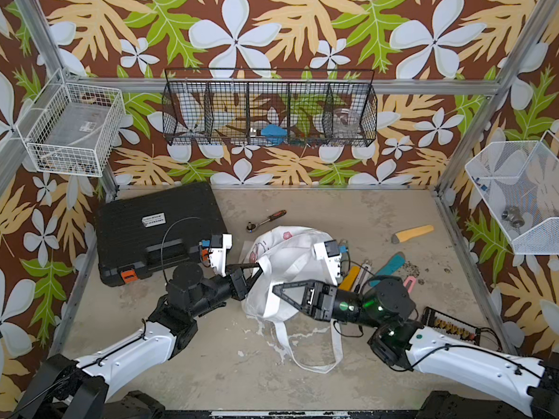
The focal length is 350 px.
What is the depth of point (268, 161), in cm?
118.2
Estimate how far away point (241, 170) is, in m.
1.223
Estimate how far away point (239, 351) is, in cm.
87.5
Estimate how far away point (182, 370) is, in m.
0.847
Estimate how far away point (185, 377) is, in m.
0.834
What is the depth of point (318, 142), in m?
0.961
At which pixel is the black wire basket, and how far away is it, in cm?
(210, 115), 100.5 cm
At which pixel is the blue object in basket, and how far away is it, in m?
(272, 132), 0.946 m
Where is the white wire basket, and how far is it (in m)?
(71, 127), 0.862 m
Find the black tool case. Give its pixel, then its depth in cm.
(152, 232), 102.7 cm
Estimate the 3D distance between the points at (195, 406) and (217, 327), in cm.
19.2
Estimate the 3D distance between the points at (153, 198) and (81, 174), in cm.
33.2
